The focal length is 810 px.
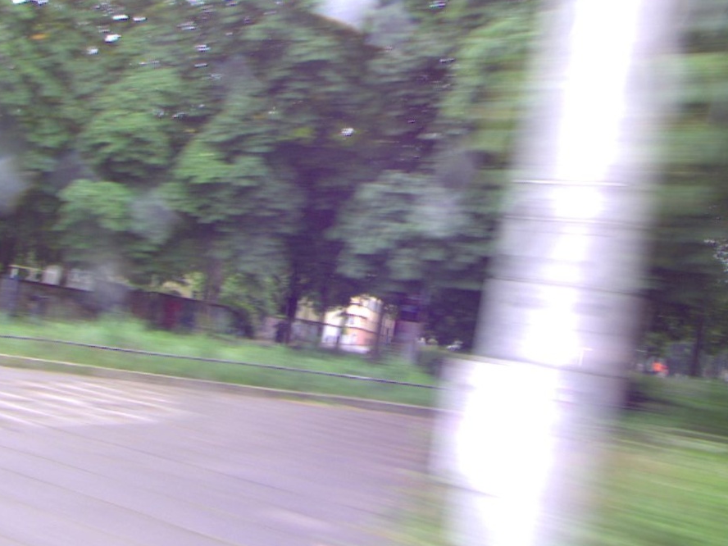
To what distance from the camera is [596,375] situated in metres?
4.21

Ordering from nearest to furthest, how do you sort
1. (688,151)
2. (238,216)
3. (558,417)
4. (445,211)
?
(558,417) < (688,151) < (445,211) < (238,216)

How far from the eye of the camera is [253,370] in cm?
1385

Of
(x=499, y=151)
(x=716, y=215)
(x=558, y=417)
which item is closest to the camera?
(x=558, y=417)

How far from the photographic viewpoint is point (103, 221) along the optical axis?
21.1 m

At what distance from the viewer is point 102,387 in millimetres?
11872

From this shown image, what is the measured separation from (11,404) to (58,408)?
1.59ft

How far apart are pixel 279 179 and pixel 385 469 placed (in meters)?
16.0

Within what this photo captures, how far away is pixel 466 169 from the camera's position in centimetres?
2111

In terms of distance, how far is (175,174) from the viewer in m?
23.1

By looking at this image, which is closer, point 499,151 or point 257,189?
point 499,151

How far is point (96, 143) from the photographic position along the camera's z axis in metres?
22.6

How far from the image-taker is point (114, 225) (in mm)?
21094

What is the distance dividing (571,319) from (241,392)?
997 centimetres

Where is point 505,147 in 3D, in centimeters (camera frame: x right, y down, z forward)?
(125, -106, 719)

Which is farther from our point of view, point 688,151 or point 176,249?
point 176,249

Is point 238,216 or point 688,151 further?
point 238,216

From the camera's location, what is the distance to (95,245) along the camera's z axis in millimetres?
22415

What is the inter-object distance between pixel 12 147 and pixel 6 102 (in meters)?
2.17

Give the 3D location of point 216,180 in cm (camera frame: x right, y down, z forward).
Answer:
(-396, -237, 2206)

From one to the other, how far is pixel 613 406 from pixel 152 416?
1052cm

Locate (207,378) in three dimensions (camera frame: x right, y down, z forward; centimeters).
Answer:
(-262, 170, 1345)

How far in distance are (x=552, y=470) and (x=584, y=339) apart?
0.63 metres
